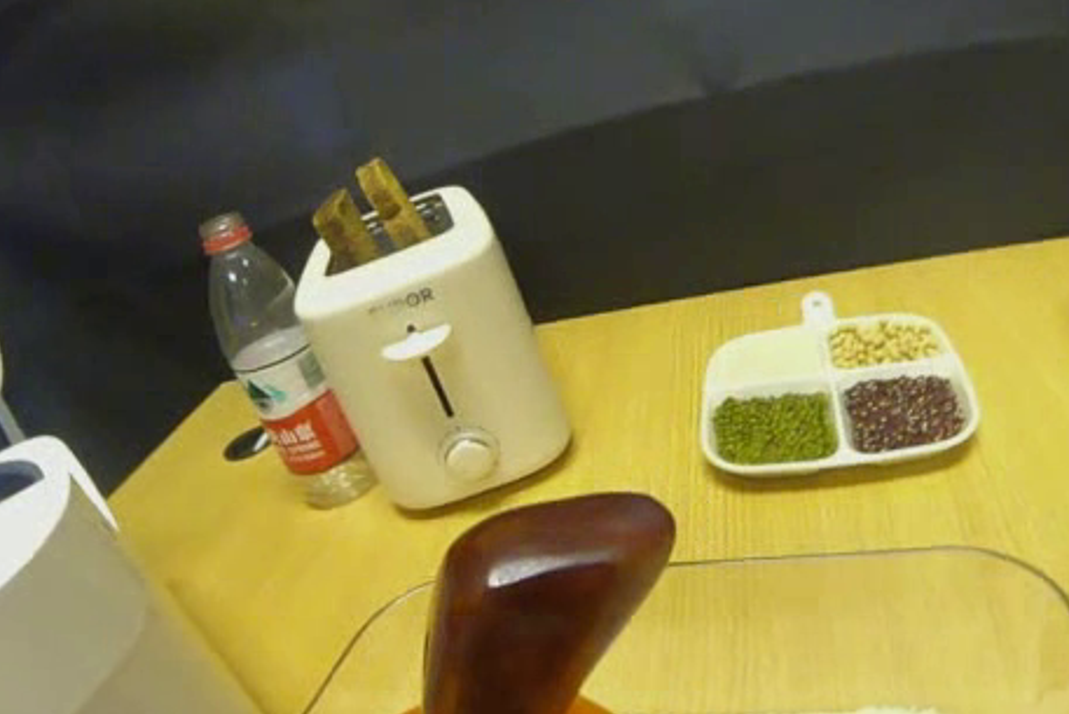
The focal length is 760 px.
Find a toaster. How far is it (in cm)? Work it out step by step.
Location: (415, 317)
Edges: (338, 395), (524, 311)
Apparent size = √((524 - 338)² + (395 - 311)²) = 204 px
True size ≈ 11.9 cm
Depth = focal length · true size / apparent size = 760 · 11.9 / 204 = 44.3 cm
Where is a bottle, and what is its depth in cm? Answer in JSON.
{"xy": [258, 333], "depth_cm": 45.9}
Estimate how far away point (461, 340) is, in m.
0.41
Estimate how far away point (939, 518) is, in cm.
31.4
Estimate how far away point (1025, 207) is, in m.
0.49
